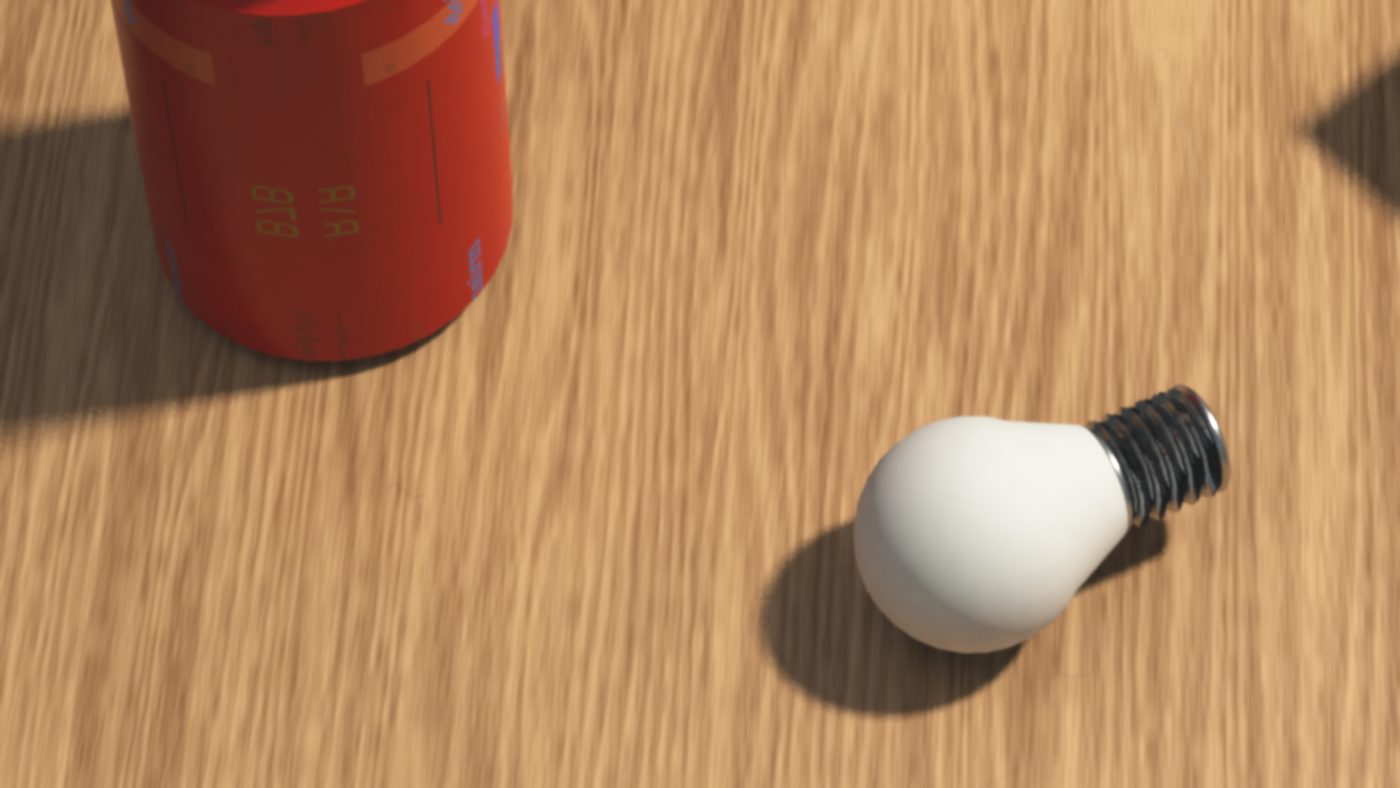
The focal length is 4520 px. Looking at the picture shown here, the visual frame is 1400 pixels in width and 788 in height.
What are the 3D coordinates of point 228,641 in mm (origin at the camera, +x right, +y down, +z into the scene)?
(-102, 54, 982)

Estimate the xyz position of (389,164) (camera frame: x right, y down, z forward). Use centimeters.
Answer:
(-6.6, -4.9, 96.0)

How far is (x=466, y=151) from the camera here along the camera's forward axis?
97.8 cm

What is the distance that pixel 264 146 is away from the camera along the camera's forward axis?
3.111ft

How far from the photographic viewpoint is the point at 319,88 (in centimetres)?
93.1

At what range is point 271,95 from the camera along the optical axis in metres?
0.932

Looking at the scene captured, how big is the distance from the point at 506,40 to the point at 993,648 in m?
0.208

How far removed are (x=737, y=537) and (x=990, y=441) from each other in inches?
2.85

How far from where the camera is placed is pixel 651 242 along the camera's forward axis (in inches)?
40.94

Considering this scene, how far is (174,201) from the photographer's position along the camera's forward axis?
98.6cm

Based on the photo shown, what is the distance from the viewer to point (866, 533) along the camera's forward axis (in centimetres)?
95.6

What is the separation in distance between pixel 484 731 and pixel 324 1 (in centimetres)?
16.5

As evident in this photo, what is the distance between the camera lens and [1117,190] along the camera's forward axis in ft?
3.437

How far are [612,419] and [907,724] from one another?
0.101 m

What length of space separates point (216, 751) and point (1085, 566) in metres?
0.190

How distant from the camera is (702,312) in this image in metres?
1.029

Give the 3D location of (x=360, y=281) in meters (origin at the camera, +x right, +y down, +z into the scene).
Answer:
(-0.074, -0.025, 0.991)
